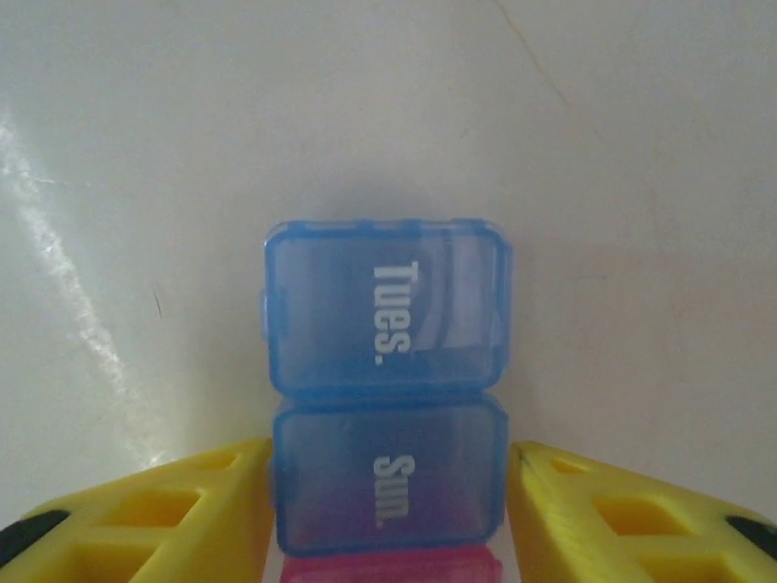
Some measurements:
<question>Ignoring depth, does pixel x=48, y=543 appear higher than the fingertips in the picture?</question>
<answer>No.</answer>
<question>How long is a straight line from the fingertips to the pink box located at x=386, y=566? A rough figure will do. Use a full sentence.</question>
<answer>The Euclidean distance from the gripper fingertips to the pink box located at x=386, y=566 is 2 centimeters.</answer>
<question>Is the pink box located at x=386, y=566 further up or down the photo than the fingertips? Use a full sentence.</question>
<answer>The pink box located at x=386, y=566 is further down in the photo.</answer>
